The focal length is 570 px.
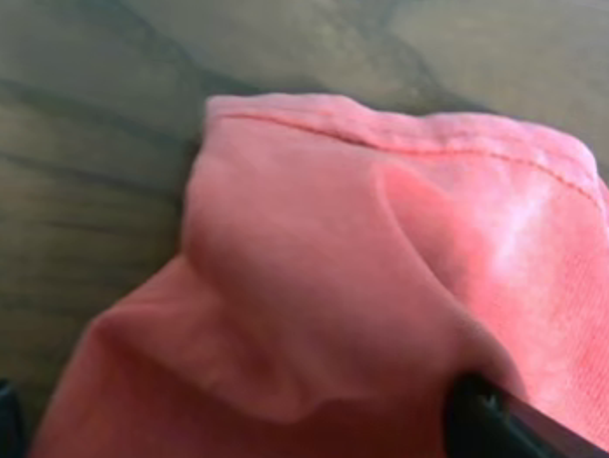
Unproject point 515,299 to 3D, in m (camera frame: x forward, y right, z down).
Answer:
(0.137, 0.048, 0.016)

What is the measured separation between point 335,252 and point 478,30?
100 millimetres

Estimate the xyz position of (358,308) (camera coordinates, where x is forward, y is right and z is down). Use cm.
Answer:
(10.6, 0.9, 1.4)

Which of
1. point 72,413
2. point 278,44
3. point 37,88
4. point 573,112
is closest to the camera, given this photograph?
point 72,413

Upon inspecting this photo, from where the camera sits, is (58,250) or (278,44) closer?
(58,250)

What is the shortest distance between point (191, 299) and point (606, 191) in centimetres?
12.3

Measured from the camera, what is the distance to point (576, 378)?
0.457ft

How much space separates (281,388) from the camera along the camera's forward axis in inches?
4.18

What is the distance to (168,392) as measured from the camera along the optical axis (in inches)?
4.08

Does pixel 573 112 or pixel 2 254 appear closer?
pixel 2 254

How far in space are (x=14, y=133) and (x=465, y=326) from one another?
98mm

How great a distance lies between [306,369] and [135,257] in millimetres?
42

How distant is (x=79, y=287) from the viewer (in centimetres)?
11.0

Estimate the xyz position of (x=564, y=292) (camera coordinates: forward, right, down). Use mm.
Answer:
(144, 61, 15)

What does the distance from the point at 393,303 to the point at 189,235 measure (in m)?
0.042

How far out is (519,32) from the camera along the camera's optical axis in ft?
0.587

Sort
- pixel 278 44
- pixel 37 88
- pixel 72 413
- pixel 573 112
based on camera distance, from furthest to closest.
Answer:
pixel 573 112, pixel 278 44, pixel 37 88, pixel 72 413

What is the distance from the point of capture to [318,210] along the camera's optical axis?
0.116m

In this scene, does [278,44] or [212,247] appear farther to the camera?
[278,44]

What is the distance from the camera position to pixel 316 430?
0.349 ft

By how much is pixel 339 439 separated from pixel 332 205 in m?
0.045

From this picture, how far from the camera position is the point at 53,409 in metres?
0.098

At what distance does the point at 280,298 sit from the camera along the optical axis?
107 millimetres
